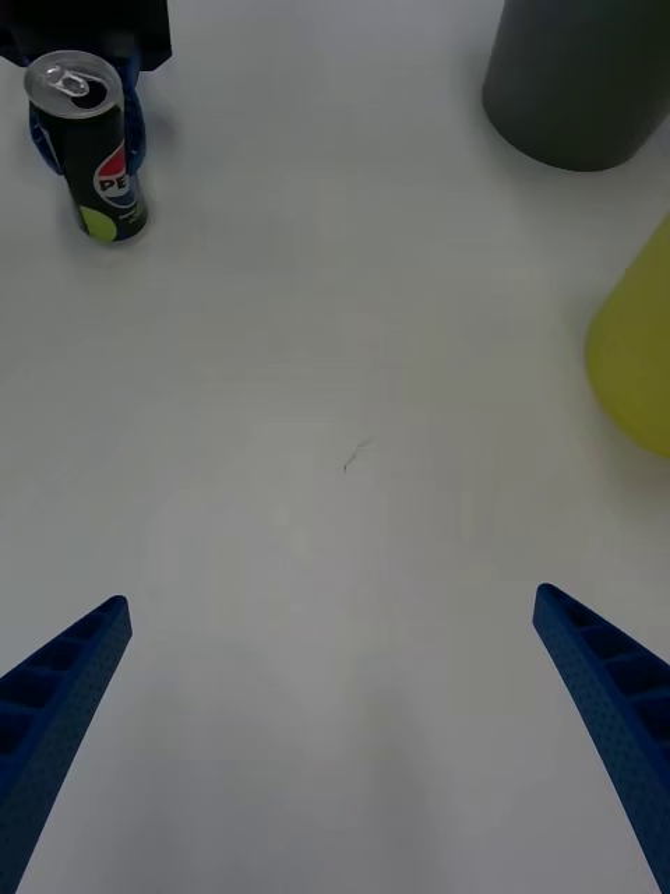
1. In the real world, how wide is the can at (80,109) in cm? Round it. Number only.
4
2. I want to know how far the can at (80,109) is from the camera. (in cm) Round it. Number only.
30
